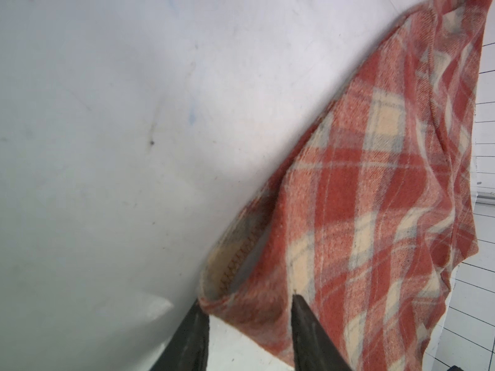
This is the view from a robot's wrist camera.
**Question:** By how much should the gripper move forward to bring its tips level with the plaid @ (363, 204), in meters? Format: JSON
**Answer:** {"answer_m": 0.081}

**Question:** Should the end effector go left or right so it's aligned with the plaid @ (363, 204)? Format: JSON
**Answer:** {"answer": "right"}

